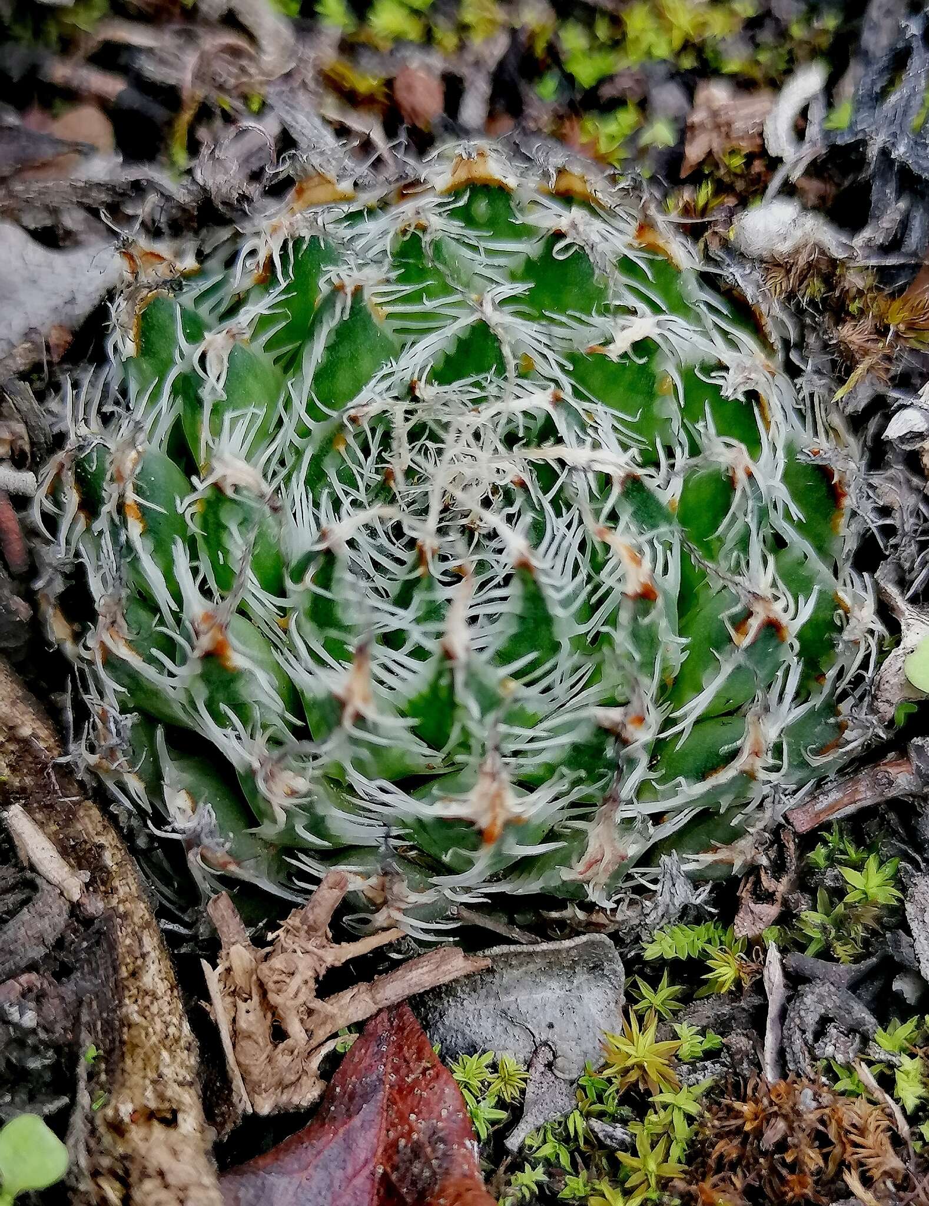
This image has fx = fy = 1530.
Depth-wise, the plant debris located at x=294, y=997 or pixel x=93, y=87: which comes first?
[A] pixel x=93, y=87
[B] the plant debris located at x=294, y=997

B

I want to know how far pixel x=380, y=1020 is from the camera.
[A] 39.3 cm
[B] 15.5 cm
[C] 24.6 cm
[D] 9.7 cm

D

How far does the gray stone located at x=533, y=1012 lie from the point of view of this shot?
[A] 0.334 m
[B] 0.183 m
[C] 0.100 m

C

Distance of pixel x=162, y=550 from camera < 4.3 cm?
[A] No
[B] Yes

A

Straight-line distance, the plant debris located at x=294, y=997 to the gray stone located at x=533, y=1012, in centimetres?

1.6 cm

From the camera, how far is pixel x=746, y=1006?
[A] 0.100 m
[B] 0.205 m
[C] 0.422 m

A

